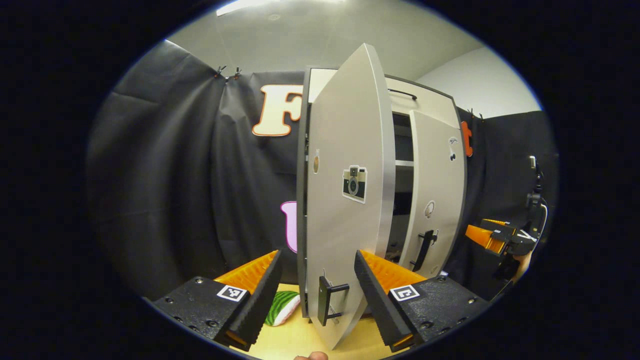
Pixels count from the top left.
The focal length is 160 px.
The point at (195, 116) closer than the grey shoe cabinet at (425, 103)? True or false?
False

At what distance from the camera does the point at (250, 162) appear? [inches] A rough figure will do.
Approximately 24 in.

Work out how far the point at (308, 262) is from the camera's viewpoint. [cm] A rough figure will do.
Depth: 35 cm.

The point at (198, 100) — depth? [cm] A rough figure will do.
It's roughly 41 cm from the lens.

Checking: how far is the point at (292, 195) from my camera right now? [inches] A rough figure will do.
25 in, roughly.

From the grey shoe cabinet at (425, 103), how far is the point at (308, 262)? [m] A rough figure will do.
Straight line: 0.61 m.

